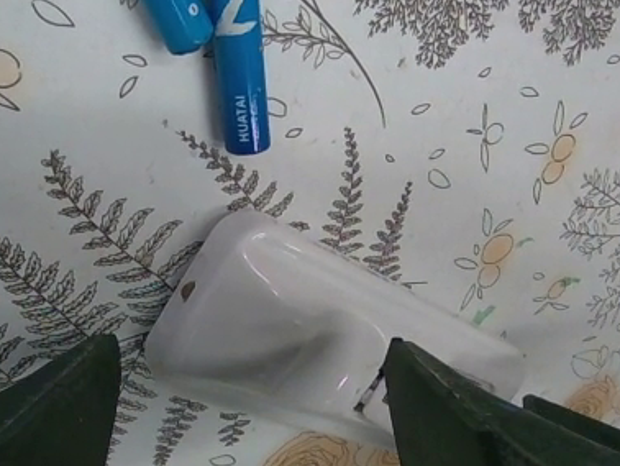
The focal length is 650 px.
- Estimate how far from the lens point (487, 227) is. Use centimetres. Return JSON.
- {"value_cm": 20.6}
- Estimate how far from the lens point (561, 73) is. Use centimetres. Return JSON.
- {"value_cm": 19.3}
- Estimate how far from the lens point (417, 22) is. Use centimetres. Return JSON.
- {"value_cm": 16.0}
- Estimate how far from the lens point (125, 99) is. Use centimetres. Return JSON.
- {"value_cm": 13.2}
